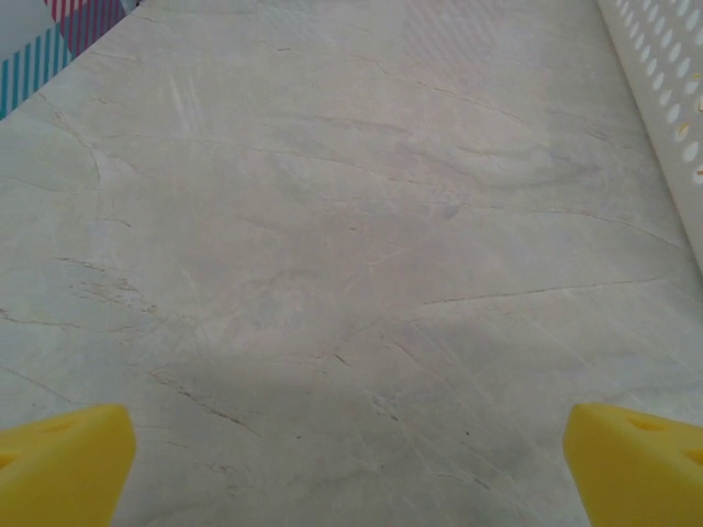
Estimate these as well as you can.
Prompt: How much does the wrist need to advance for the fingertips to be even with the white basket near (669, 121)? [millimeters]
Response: around 148 millimeters

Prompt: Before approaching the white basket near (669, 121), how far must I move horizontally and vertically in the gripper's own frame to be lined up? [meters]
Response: right: 0.156 meters and up: 0.044 meters

